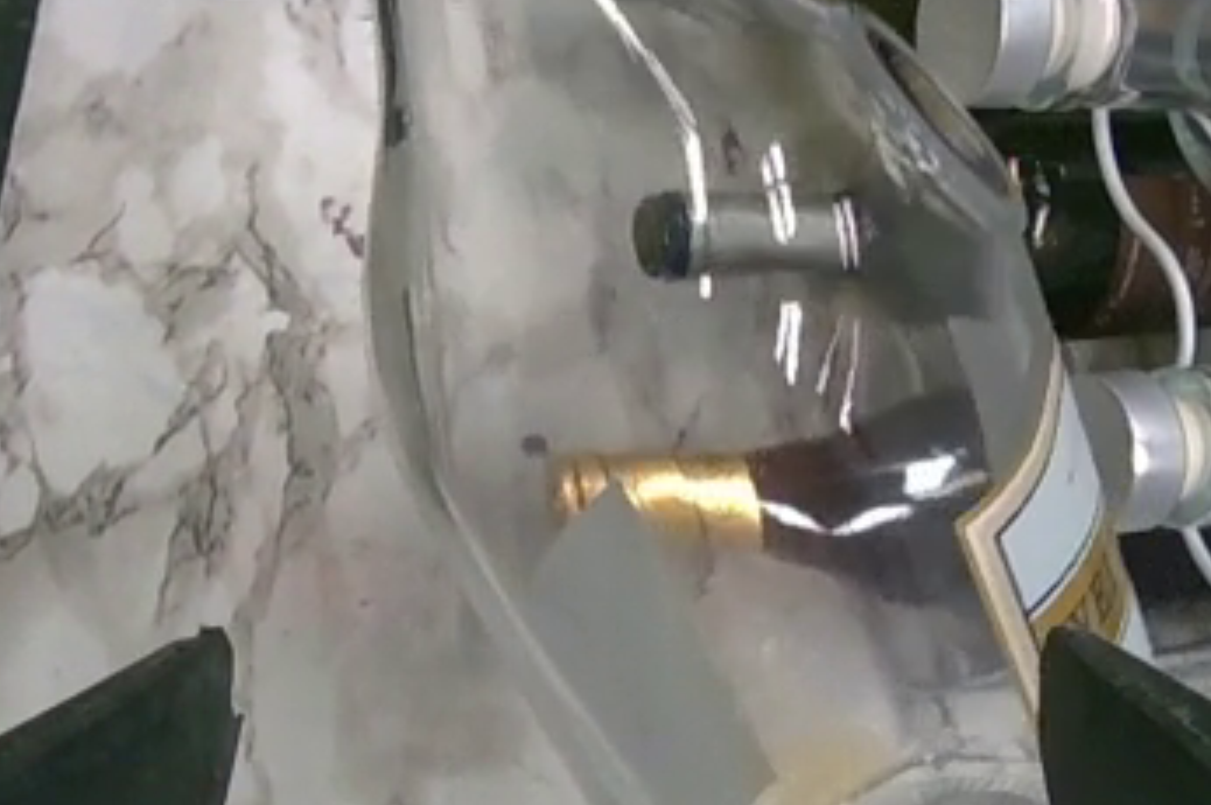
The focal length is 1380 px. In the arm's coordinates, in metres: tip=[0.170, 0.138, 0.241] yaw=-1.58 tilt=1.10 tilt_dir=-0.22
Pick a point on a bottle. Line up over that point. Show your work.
Bottle: at (743, 659)
Where the gripper would land: (532, 690)
Offset right in the picture ≈ 0.021 m
Offset up in the picture ≈ 0.003 m
Picture right, in the arm's axes = (cos(yaw), sin(yaw)) = (cos(-1.58), sin(-1.58)) = (-0.009, -1.000)
Picture up, in the arm's axes = (-sin(yaw), cos(yaw)) = (1.000, -0.009)
Move = offset right * picture right + offset up * picture up = 0.021 * (-0.009, -1.000) + 0.003 * (1.000, -0.009) = (0.003, -0.021) m
Target = tip + move = (0.170, 0.138) + (0.003, -0.021) = (0.173, 0.117) m
Distance to move = sqrt(0.003^2 + (-0.021)^2) = 0.021 m
Lined up before moving (within 0.02 m)? 0.021 >= 0.02, so no
